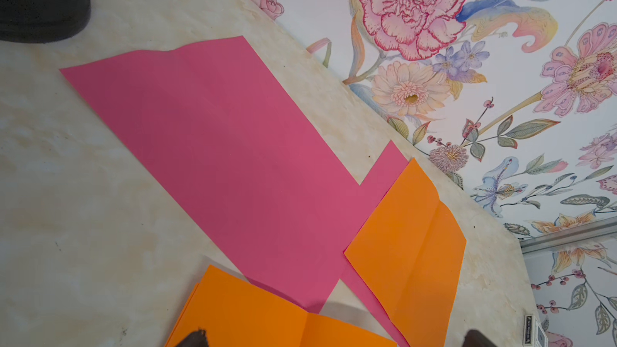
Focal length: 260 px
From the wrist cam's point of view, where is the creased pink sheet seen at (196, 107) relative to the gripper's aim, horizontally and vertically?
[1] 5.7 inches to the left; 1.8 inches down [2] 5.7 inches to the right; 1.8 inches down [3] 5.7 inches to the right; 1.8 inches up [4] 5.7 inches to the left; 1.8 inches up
4
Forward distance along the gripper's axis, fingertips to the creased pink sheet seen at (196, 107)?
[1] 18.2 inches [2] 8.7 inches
2
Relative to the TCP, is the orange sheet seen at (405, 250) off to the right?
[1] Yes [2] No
1
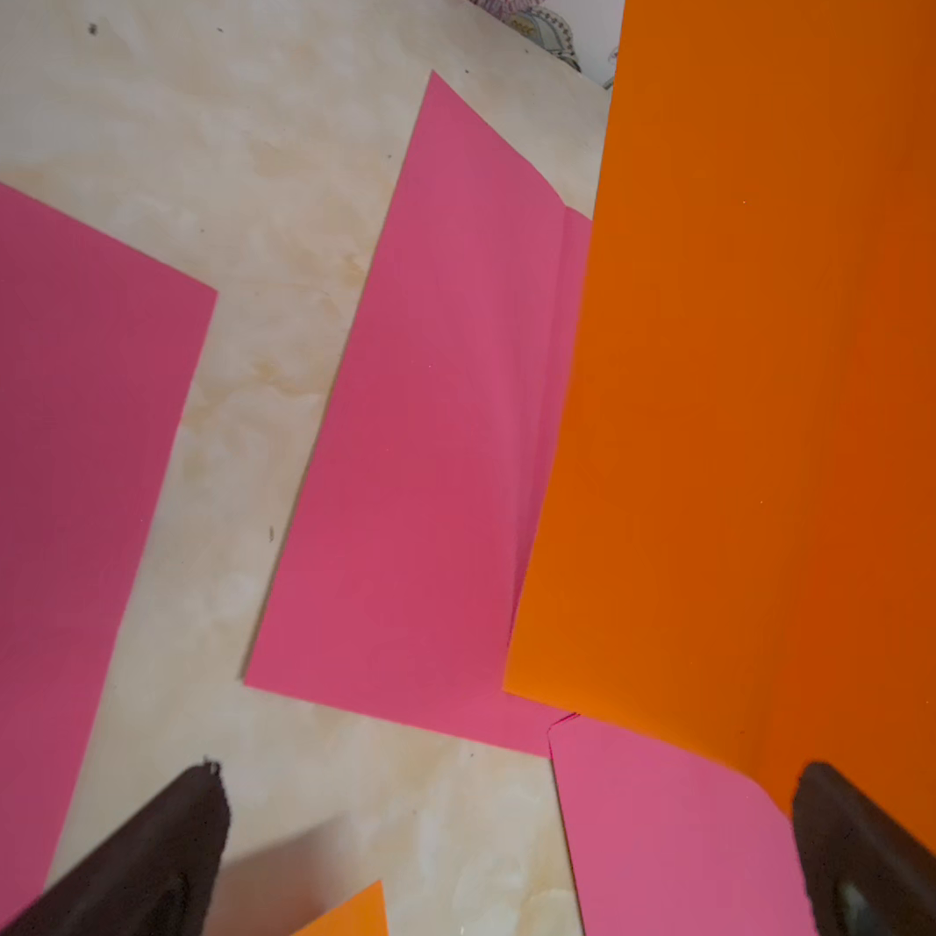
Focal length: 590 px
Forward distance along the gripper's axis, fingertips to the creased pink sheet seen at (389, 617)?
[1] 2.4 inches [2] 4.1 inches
2
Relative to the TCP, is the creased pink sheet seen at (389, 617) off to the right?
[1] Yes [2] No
2
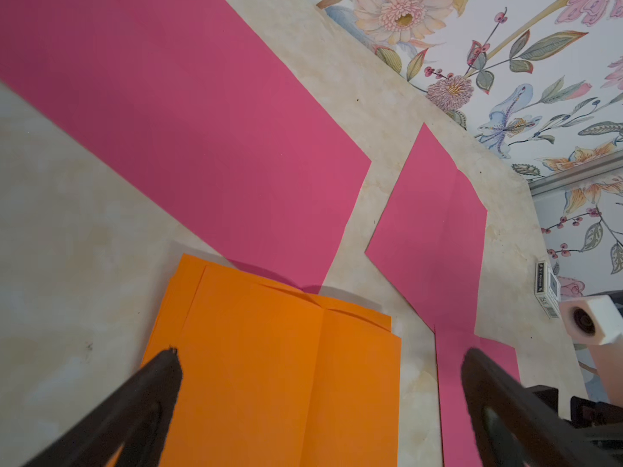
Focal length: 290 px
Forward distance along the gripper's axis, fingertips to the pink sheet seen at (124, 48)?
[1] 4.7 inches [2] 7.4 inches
2
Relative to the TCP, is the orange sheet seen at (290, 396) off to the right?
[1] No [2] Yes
1
